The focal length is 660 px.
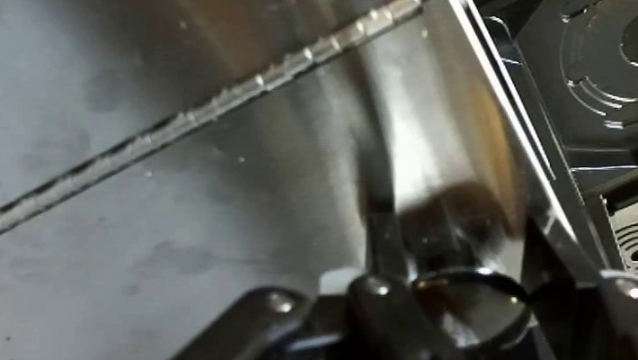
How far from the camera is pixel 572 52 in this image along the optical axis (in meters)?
0.584

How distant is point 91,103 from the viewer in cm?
15.3

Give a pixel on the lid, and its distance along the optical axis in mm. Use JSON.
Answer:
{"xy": [160, 256], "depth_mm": 180}

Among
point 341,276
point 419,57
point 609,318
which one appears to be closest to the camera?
point 609,318

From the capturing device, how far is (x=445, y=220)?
16.6cm

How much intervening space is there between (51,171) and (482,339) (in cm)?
11.4

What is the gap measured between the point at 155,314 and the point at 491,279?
0.320 feet

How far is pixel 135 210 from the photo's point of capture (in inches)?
6.71

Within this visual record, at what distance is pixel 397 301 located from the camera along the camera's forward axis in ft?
0.400

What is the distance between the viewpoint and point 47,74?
0.491 ft

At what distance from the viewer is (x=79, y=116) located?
15.5cm

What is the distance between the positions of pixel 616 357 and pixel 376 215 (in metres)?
0.066

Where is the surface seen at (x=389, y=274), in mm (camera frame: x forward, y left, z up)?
(136, -15, -20)

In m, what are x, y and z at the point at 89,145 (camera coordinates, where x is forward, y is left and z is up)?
(0.160, 0.054, 0.008)

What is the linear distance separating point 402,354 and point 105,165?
9.6 cm

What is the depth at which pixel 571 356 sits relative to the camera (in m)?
0.143

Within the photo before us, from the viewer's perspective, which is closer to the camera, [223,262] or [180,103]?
[180,103]

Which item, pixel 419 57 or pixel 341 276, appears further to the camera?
pixel 341 276
